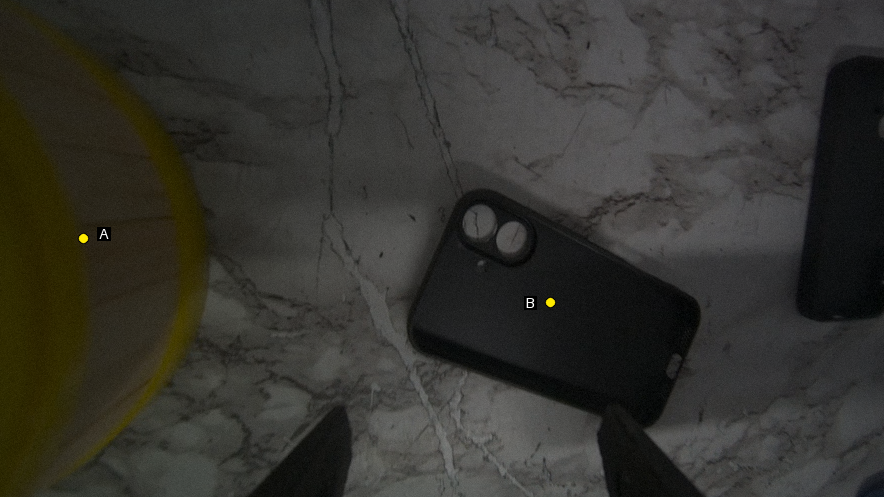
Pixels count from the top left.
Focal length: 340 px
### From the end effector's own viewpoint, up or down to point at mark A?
up

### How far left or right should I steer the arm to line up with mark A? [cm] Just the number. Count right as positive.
-9.0

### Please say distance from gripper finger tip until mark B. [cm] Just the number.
8.5

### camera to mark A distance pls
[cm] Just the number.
7.8

